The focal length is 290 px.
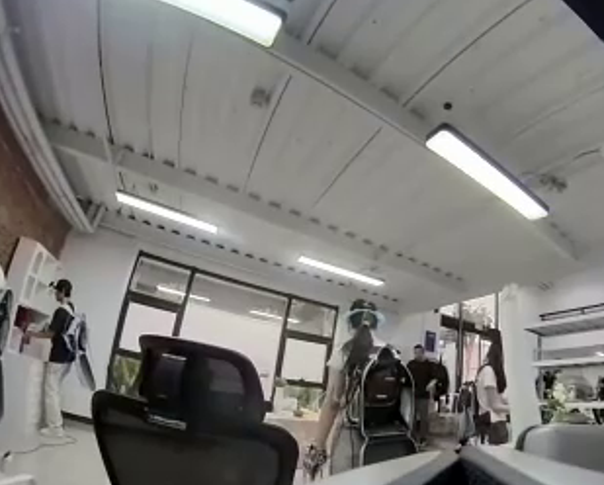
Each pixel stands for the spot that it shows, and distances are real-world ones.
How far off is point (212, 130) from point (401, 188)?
65.31 inches

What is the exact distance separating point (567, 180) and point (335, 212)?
2261 millimetres

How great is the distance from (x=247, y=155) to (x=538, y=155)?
93.38 inches

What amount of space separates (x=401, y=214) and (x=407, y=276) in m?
1.220

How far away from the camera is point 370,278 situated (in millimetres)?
3741

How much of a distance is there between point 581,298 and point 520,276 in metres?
1.368

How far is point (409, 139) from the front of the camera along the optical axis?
1.792 m

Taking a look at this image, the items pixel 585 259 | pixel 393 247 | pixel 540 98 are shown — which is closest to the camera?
pixel 540 98

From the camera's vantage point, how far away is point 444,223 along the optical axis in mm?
2813

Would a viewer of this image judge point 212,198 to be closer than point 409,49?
No

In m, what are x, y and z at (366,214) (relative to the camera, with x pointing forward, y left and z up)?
(3.121, -0.648, 0.307)

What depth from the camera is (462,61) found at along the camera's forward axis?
143.3 centimetres

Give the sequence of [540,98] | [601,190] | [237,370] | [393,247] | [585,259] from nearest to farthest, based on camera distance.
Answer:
1. [237,370]
2. [540,98]
3. [601,190]
4. [585,259]
5. [393,247]

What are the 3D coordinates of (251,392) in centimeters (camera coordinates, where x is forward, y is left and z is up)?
(62.3, 12.8, -30.9)

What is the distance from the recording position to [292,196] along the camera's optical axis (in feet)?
10.470

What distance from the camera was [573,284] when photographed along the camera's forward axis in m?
3.111

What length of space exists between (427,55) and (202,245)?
390.0 cm

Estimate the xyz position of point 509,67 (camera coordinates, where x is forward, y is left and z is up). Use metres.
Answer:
(1.316, -1.012, 1.063)

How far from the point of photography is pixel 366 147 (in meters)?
2.302

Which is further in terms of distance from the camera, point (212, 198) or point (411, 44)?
point (212, 198)

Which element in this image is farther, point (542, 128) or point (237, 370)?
point (542, 128)

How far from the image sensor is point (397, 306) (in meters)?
4.232

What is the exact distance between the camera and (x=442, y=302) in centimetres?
385.3
